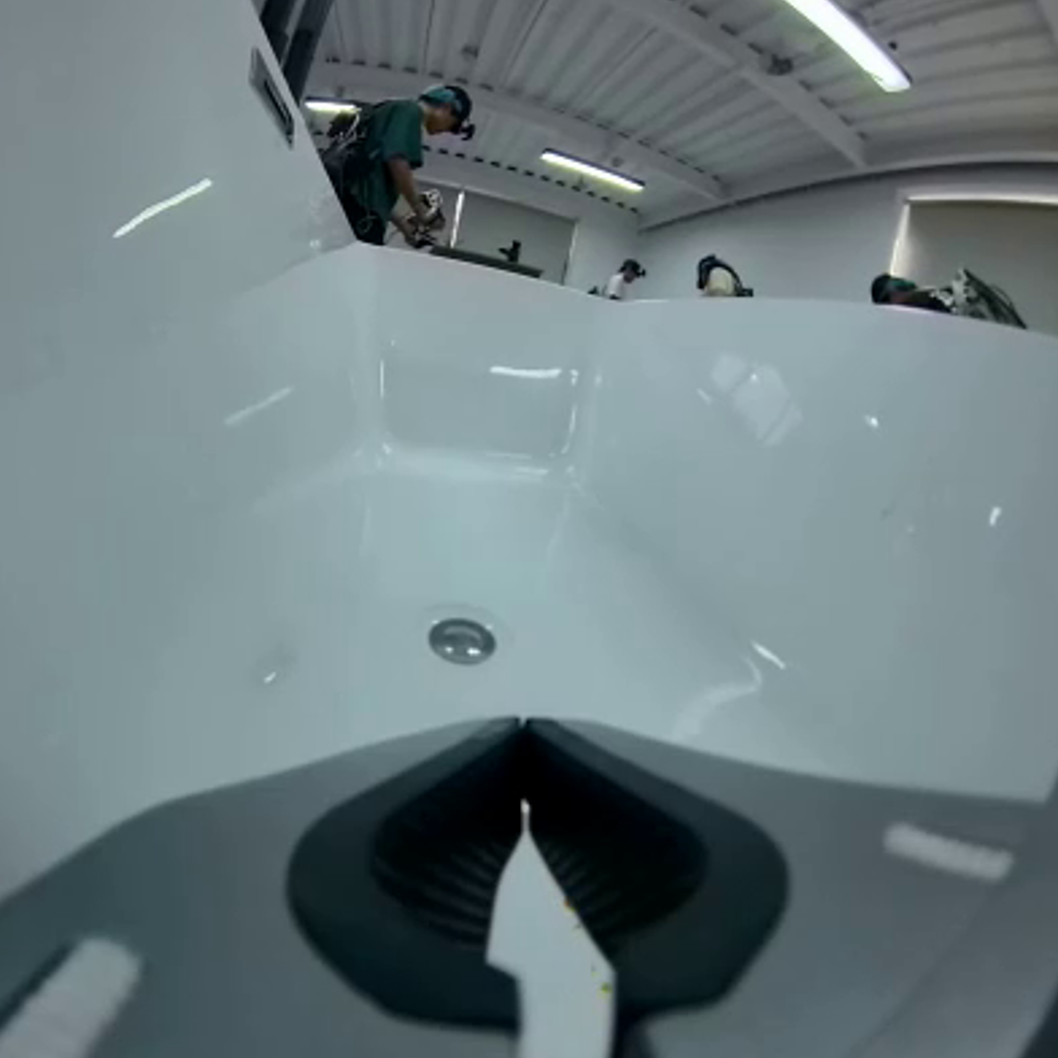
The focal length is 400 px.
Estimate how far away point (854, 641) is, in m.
0.354
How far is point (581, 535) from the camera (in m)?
0.668
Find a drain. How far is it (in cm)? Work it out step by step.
Pixel: (457, 641)
Edge pixels: (430, 631), (491, 651)
Span in the image = √((491 − 430)² + (651 − 631)²) = 64 px
Actual span ≈ 6.5 cm
Distance = focal length × actual span ÷ span in the image = 400 × 6.5 ÷ 64 = 40.6 cm
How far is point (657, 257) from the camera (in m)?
4.888
